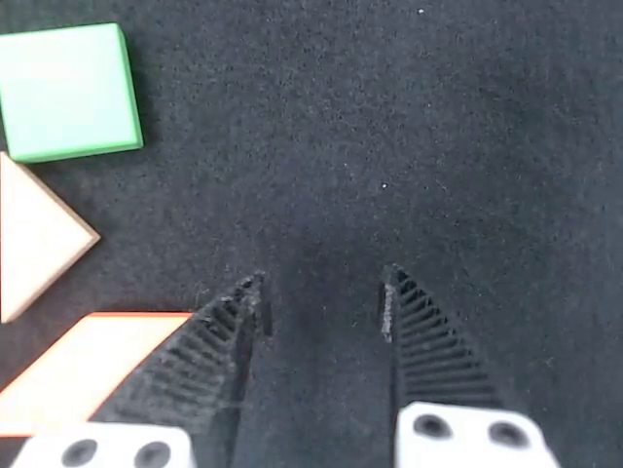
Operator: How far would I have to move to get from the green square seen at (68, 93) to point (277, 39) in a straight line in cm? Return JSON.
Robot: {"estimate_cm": 6.6}
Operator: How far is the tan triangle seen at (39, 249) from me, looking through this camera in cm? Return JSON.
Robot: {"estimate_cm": 12.9}
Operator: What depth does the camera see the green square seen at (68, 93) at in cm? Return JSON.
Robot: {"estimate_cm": 12.9}
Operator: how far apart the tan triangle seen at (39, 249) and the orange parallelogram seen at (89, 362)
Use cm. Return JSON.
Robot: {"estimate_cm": 3.6}
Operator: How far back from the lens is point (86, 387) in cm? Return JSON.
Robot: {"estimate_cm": 13.1}
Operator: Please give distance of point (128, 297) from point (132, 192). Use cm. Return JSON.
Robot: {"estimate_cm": 3.3}
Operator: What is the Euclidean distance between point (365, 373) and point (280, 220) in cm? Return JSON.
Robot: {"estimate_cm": 6.1}
